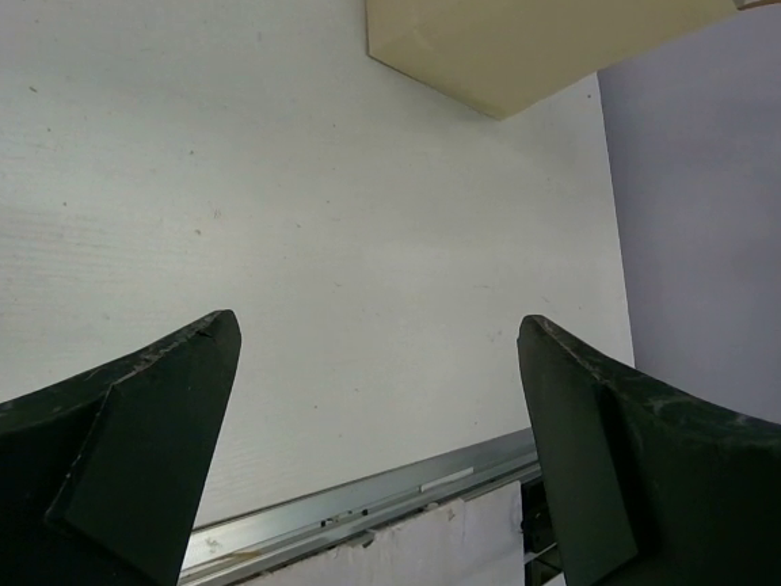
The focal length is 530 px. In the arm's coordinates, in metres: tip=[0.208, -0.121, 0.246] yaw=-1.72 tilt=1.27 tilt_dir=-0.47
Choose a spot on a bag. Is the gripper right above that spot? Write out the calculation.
Bag: at (541, 10)
Going straight down, the gripper lands at: (109, 363)
Error right in the image ≈ 0.229 m
Error up in the image ≈ 0.278 m
Image right, in the arm's axes = (cos(yaw), sin(yaw)) = (cos(-1.72), sin(-1.72)) = (-0.149, -0.989)
Image up, in the arm's axes = (-sin(yaw), cos(yaw)) = (0.989, -0.149)
Move = error right * image right + error up * image up = 0.229 * (-0.149, -0.989) + 0.278 * (0.989, -0.149) = (0.241, -0.268) m
Target = tip + move = (0.208, -0.121) + (0.241, -0.268) = (0.449, -0.389) m
Distance to move = sqrt(0.241^2 + (-0.268)^2) = 0.360 m
Lined up (within 0.02 m)? 0.360 >= 0.02, so no
